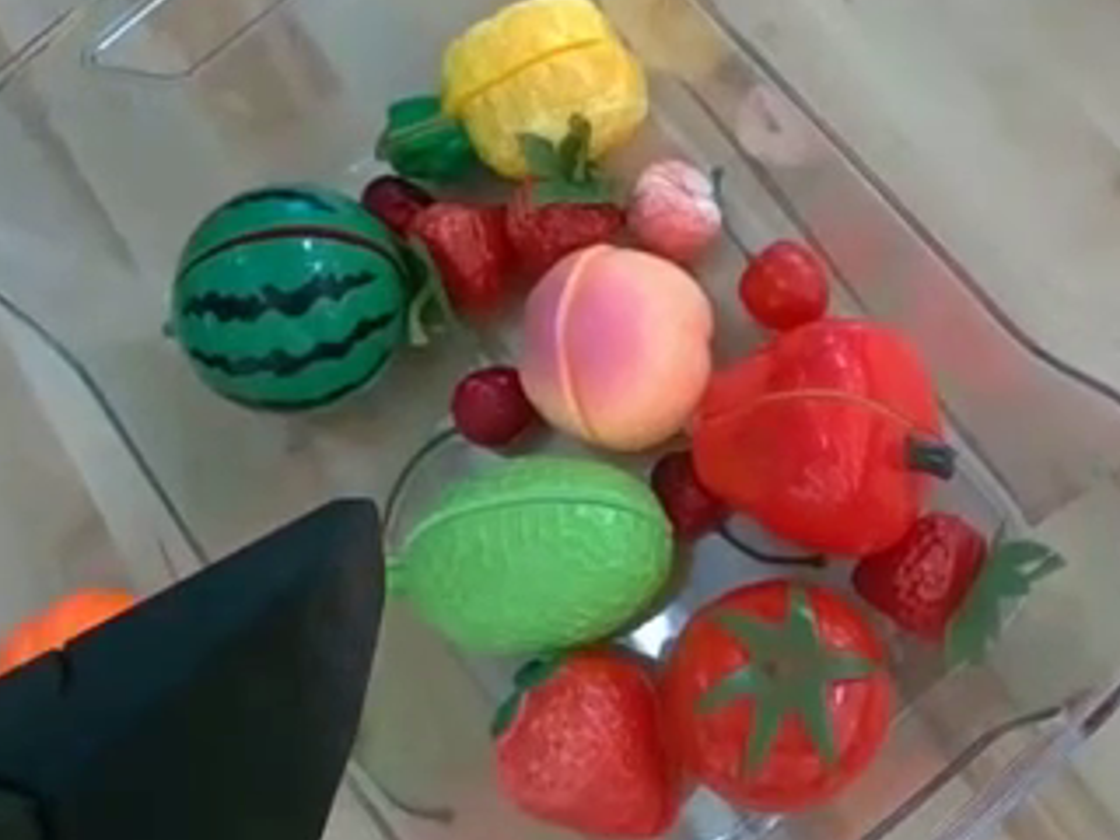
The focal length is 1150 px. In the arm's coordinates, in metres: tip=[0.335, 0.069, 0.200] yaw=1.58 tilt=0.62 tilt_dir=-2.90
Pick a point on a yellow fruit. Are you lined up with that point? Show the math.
Yellow fruit: pixel (547, 75)
Spot straight below the gripper: (850, 600)
Offset right in the image ≈ -0.076 m
Offset up in the image ≈ 0.139 m
Image right, in the arm's axes = (cos(yaw), sin(yaw)) = (cos(1.58), sin(1.58)) = (-0.009, 1.000)
Image up, in the arm's axes = (-sin(yaw), cos(yaw)) = (-1.000, -0.009)
Move = offset right * image right + offset up * image up = -0.076 * (-0.009, 1.000) + 0.139 * (-1.000, -0.009) = (-0.138, -0.077) m
New position = tip + move = (0.335, 0.069) + (-0.138, -0.077) = (0.197, -0.008) m
Length of the move = sqrt((-0.138)^2 + (-0.077)^2) = 0.158 m
Lined up (within 0.02 m)? 0.158 >= 0.02, so no
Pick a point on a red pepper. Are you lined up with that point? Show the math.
Red pepper: pixel (817, 432)
Spot straight below the gripper: (850, 600)
Offset right in the image ≈ -0.006 m
Offset up in the image ≈ 0.039 m
Image right, in the arm's axes = (cos(yaw), sin(yaw)) = (cos(1.58), sin(1.58)) = (-0.009, 1.000)
Image up, in the arm's axes = (-sin(yaw), cos(yaw)) = (-1.000, -0.009)
Move = offset right * image right + offset up * image up = -0.006 * (-0.009, 1.000) + 0.039 * (-1.000, -0.009) = (-0.039, -0.006) m
New position = tip + move = (0.335, 0.069) + (-0.039, -0.006) = (0.296, 0.063) m
Length of the move = sqrt((-0.039)^2 + (-0.006)^2) = 0.039 m
Lined up (within 0.02 m)? 0.039 >= 0.02, so no
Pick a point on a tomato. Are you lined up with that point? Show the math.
Tomato: pixel (785, 691)
Spot straight below the gripper: (850, 600)
Offset right in the image ≈ -0.015 m
Offset up in the image ≈ -0.020 m
Image right, in the arm's axes = (cos(yaw), sin(yaw)) = (cos(1.58), sin(1.58)) = (-0.009, 1.000)
Image up, in the arm's axes = (-sin(yaw), cos(yaw)) = (-1.000, -0.009)
Move = offset right * image right + offset up * image up = -0.015 * (-0.009, 1.000) + (-0.020) * (-1.000, -0.009) = (0.020, -0.015) m
New position = tip + move = (0.335, 0.069) + (0.020, -0.015) = (0.355, 0.054) m
Length of the move = sqrt(0.020^2 + (-0.015)^2) = 0.025 m
Lined up (within 0.02 m)? 0.025 >= 0.02, so no
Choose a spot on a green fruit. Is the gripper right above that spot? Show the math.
Green fruit: pixel (537, 554)
Spot straight below the gripper: (850, 600)
Offset right in the image ≈ -0.075 m
Offset up in the image ≈ 0.012 m
Image right, in the arm's axes = (cos(yaw), sin(yaw)) = (cos(1.58), sin(1.58)) = (-0.009, 1.000)
Image up, in the arm's axes = (-sin(yaw), cos(yaw)) = (-1.000, -0.009)
Move = offset right * image right + offset up * image up = -0.075 * (-0.009, 1.000) + 0.012 * (-1.000, -0.009) = (-0.011, -0.075) m
New position = tip + move = (0.335, 0.069) + (-0.011, -0.075) = (0.324, -0.006) m
Length of the move = sqrt((-0.011)^2 + (-0.075)^2) = 0.076 m
Lined up (within 0.02 m)? 0.076 >= 0.02, so no
